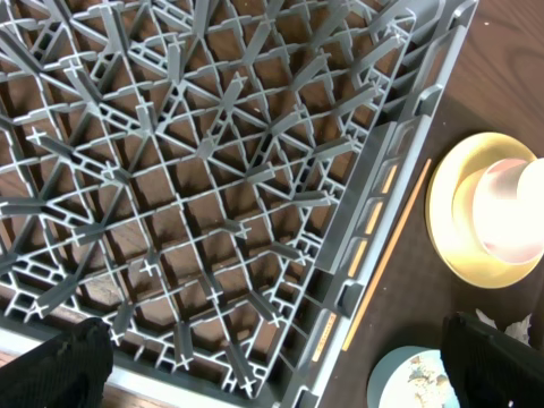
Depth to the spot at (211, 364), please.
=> Estimated at 14.1 inches.
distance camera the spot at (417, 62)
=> Its depth is about 15.4 inches.
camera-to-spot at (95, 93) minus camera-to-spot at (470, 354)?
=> That's about 8.8 inches.
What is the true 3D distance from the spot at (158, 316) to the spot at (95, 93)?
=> I get 8.2 inches.
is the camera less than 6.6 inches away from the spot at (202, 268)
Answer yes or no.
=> no
